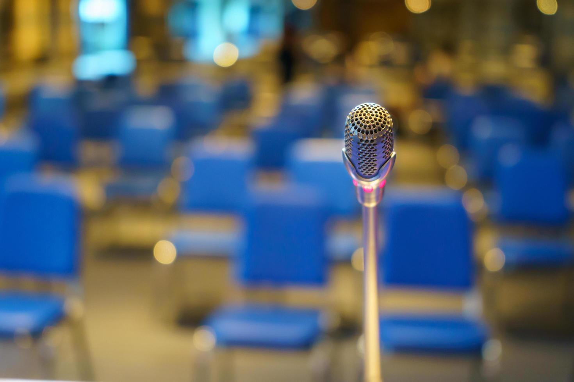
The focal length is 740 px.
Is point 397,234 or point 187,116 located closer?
point 397,234

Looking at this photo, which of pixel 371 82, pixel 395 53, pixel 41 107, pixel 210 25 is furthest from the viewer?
pixel 395 53

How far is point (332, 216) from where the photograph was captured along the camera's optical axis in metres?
4.88

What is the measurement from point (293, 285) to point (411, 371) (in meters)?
0.95

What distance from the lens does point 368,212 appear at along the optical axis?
1.03 meters

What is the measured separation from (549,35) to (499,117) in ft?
10.5

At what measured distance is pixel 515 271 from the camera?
574cm

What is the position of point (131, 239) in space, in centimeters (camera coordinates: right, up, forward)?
(-134, -42, 641)

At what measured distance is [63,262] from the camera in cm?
362

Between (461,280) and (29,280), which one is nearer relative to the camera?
(461,280)

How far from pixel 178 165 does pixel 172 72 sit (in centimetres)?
875

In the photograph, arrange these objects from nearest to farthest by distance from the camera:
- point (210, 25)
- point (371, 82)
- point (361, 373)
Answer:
point (361, 373)
point (371, 82)
point (210, 25)

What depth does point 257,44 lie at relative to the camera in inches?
695

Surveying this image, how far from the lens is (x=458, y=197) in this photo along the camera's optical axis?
381cm

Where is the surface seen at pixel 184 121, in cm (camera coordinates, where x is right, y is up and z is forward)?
(-107, 73, 780)

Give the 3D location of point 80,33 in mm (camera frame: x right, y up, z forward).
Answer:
(-3148, 2405, 11336)

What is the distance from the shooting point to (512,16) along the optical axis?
12.5 meters

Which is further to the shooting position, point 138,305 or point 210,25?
point 210,25

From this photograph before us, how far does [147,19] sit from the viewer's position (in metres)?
14.3

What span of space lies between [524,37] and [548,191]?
758cm

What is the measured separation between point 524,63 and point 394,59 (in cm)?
867

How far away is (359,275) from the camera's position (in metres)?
4.59

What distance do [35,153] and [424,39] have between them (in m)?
17.2
